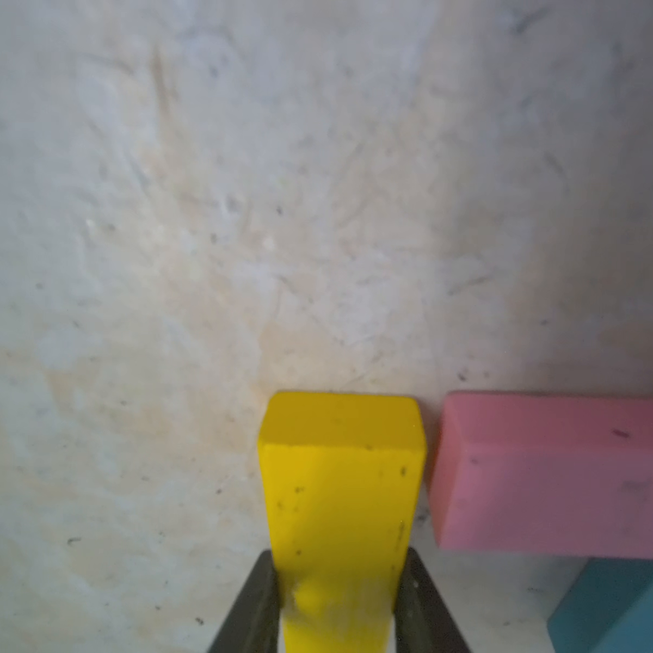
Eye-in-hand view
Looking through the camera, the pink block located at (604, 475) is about 6.3 cm away.
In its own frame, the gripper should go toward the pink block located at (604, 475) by 4.5 cm to the right and 4.1 cm up.
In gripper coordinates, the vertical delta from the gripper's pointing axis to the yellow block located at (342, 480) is 3.8 cm up.
